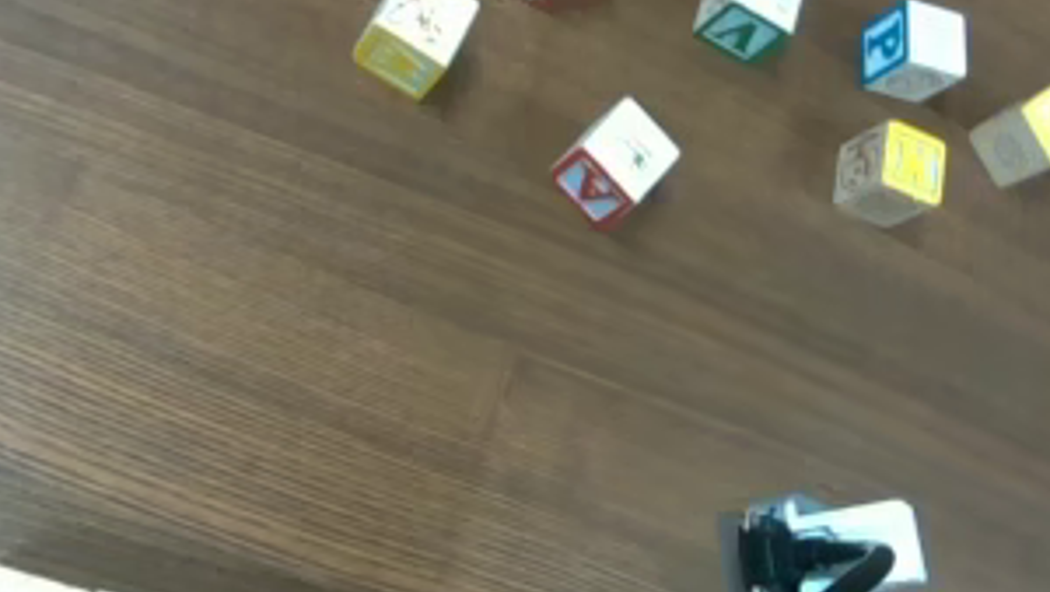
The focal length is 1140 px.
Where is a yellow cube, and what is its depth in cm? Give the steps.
Location: (890, 159)
Endpoints: (840, 157), (942, 191)
Span in pixels = √((942 − 840)² + (191 − 157)²) = 108 px
Physical span ≈ 4.2 cm
Distance = focal length × physical span ÷ span in pixels = 1140 × 4.2 ÷ 108 = 44.3 cm
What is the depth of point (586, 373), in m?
0.421
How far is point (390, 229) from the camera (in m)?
0.405
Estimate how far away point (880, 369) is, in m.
0.468
